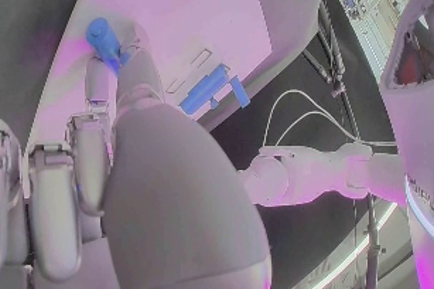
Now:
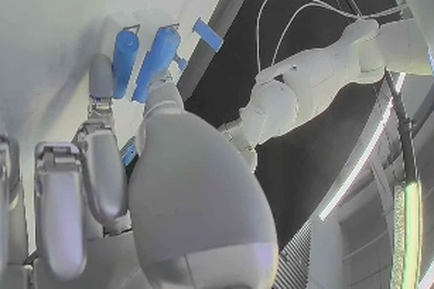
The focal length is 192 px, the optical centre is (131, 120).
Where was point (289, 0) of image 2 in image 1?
[303, 102]
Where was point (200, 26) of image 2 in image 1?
[235, 81]
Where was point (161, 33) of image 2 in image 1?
[221, 66]
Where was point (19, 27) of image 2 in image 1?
[172, 1]
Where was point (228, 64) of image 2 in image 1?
[234, 133]
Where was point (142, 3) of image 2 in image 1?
[218, 39]
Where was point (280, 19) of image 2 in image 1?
[291, 115]
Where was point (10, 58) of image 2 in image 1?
[156, 14]
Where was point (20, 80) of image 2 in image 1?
[149, 32]
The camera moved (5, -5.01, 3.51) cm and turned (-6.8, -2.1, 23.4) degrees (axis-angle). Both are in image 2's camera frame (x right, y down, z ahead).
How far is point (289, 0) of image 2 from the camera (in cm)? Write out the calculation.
Match in image 1: (303, 102)
Lens distortion: too large to triangulate
Depth by eye ~ 49.2 cm
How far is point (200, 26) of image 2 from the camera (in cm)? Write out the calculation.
Match in image 1: (235, 81)
Lens distortion: too large to triangulate
Depth by eye ~ 22.5 cm
